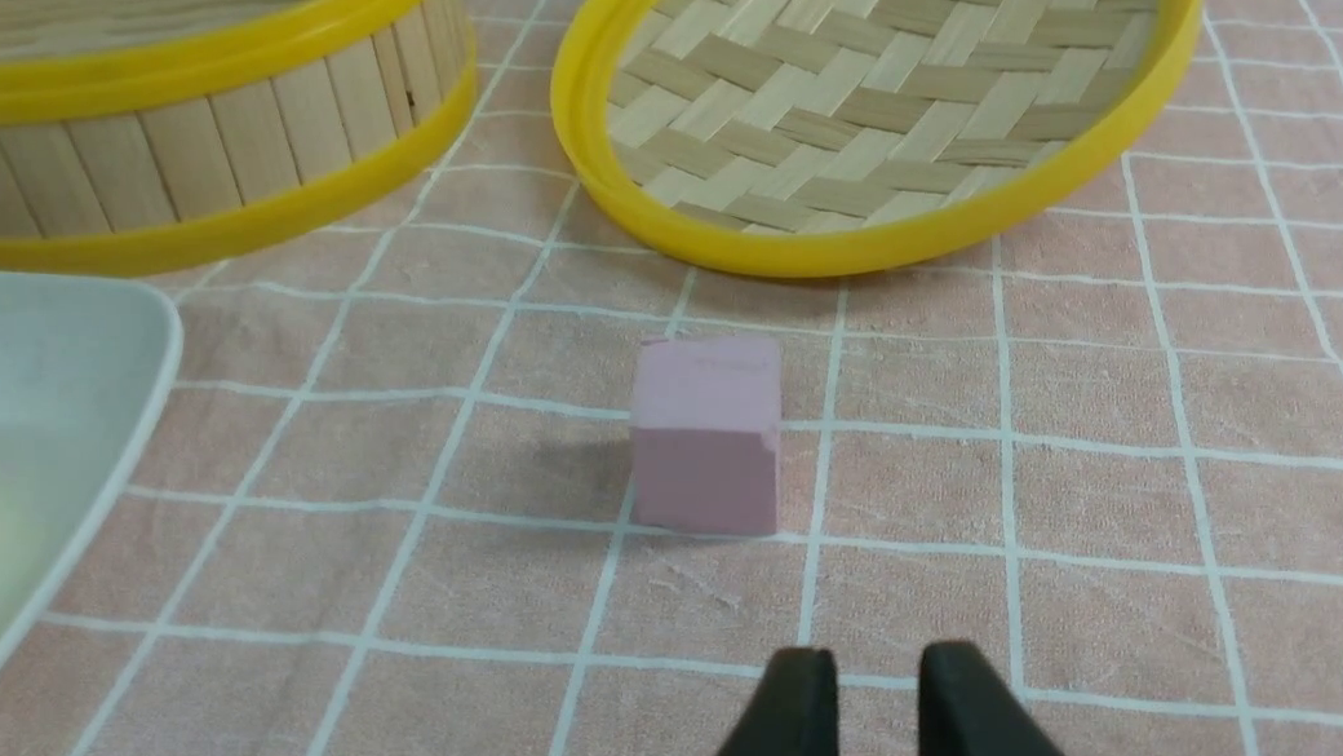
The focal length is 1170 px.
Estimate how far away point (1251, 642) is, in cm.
27.5
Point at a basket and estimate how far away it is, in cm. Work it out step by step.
Location: (833, 102)
Opposite edges: (553, 110), (1157, 110)
Apparent size = 1157 - 553 = 604 px
Physical size ≈ 20.9 cm
Depth = focal length * physical size / apparent size = 1170 * 20.9 / 604 = 40.5 cm
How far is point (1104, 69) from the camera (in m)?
0.386
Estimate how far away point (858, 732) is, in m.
0.255
